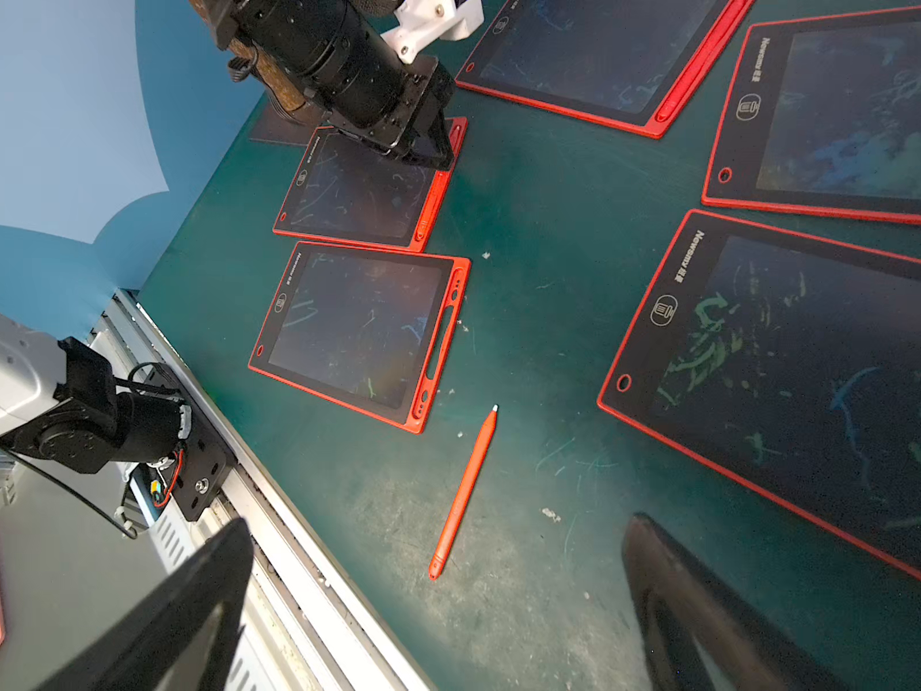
how far ahead along the gripper direction is the circled bin sign located at [662, 312]
(A) 33 millimeters
(B) 100 millimeters
(C) 175 millimeters
(D) 57 millimeters
C

How far left or right should I steer the arm to line up with the circled bin sign located at [662, 312]?
(A) left 156 millimeters
(B) right 156 millimeters
B

